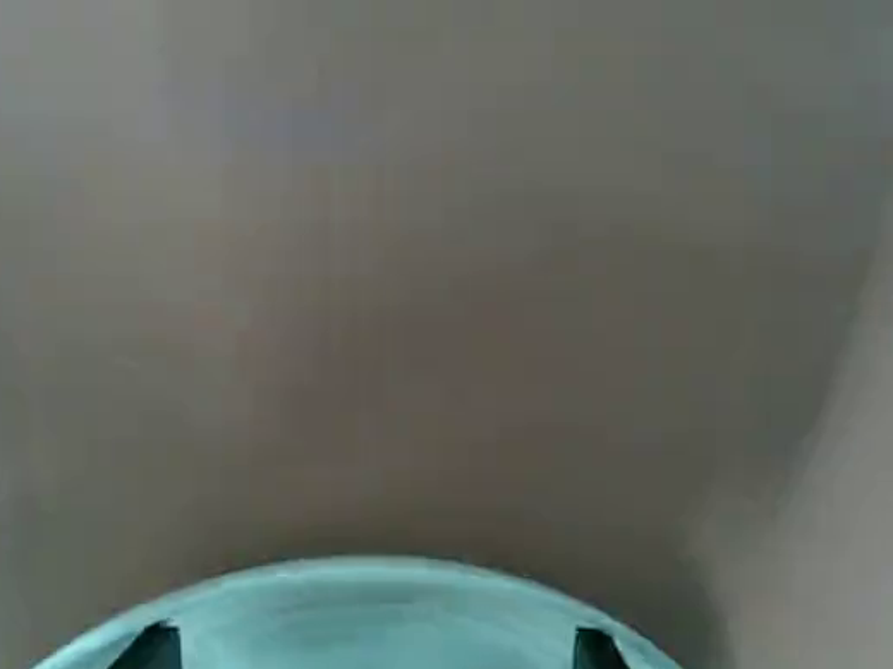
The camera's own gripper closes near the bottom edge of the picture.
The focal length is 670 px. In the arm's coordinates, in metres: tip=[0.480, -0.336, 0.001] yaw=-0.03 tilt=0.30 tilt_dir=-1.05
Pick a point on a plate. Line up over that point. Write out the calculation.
Plate: pixel (380, 659)
Where the gripper would land: (381, 636)
Offset right in the image ≈ -0.001 m
Offset up in the image ≈ -0.005 m
Image right, in the arm's axes = (cos(yaw), sin(yaw)) = (cos(-0.03), sin(-0.03)) = (1.000, -0.030)
Image up, in the arm's axes = (-sin(yaw), cos(yaw)) = (0.030, 1.000)
Move = offset right × image right + offset up × image up = -0.001 × (1.000, -0.030) + (-0.005) × (0.030, 1.000) = (-0.001, -0.005) m
Target = tip + move = (0.480, -0.336) + (-0.001, -0.005) = (0.479, -0.341) m
Distance to move = √((-0.001)² + (-0.005)²) = 0.005 m
Lined up already (within 0.02 m)? 0.005 < 0.02, so yes
